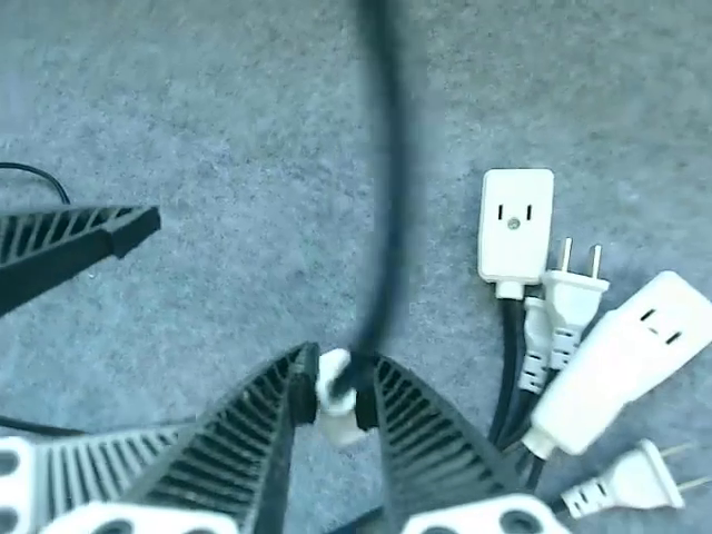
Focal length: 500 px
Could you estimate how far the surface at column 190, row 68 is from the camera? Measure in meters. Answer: 0.334 meters
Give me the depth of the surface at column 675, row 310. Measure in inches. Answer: 7.4 inches
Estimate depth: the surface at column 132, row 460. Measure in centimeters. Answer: 10.5 centimeters
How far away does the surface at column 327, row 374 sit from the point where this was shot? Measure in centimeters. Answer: 12.6 centimeters
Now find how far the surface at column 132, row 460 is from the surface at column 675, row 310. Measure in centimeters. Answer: 18.6 centimeters
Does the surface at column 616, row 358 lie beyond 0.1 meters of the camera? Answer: Yes
